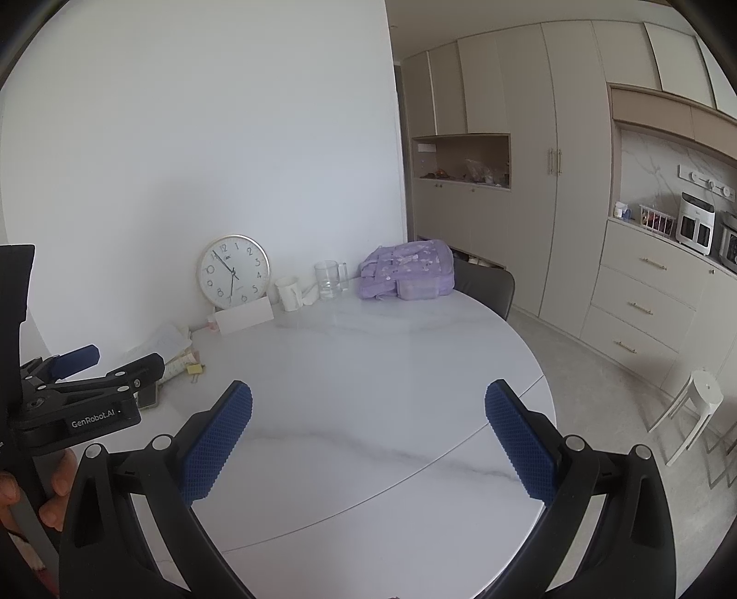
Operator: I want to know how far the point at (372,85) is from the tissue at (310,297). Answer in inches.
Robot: 34.3 in.
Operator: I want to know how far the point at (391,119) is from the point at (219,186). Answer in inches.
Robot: 28.3 in.
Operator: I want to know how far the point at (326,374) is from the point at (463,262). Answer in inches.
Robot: 26.1 in.
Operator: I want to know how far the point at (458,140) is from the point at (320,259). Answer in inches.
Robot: 82.5 in.
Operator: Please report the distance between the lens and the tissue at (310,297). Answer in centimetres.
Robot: 99.4 cm.
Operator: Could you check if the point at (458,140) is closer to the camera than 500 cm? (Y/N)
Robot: Y.
